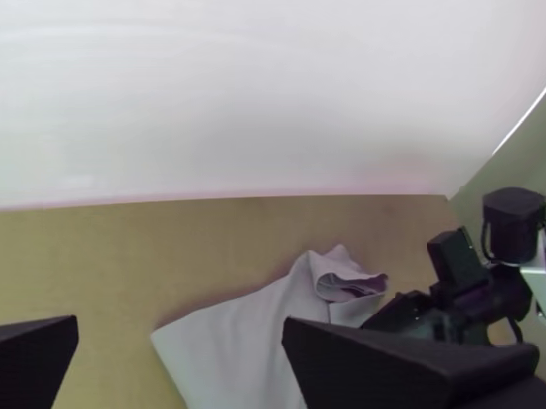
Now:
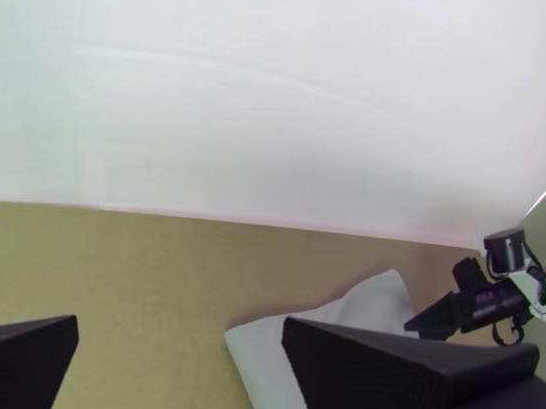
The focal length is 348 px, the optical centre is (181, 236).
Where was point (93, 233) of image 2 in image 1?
[1, 240]
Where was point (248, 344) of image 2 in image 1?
[179, 343]
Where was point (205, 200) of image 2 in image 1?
[119, 183]
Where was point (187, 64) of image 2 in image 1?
[60, 37]
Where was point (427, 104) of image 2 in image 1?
[368, 44]
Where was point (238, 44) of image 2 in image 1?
[116, 2]
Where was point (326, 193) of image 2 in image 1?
[259, 155]
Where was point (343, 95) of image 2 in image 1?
[261, 43]
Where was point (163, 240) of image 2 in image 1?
[76, 235]
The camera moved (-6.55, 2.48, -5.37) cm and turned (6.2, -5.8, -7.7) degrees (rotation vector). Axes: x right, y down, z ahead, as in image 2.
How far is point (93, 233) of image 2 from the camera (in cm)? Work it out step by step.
Match in image 1: (1, 240)
Lens distortion: too large to triangulate
Depth by eye: about 47.0 cm
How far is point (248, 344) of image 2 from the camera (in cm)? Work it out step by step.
Match in image 1: (179, 343)
Lens distortion: too large to triangulate
Depth by eye: about 39.0 cm
